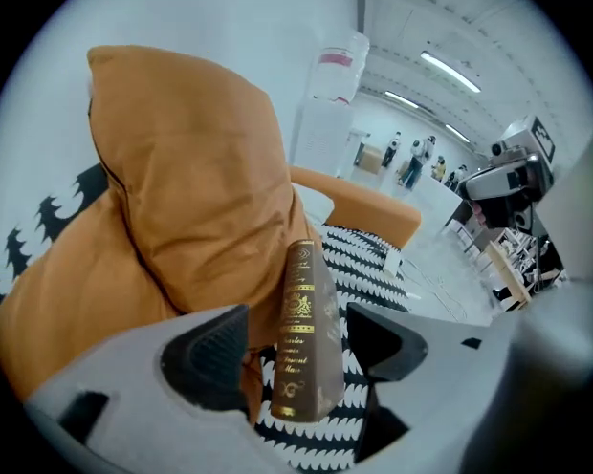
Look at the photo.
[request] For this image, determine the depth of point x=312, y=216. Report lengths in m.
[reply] about 0.431 m
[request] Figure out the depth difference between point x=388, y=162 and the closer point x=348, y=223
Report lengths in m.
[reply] about 3.711 m
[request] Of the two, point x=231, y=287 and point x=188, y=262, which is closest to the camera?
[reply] point x=188, y=262
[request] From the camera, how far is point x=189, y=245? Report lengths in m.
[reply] about 0.139 m
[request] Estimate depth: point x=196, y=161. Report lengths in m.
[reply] about 0.122 m
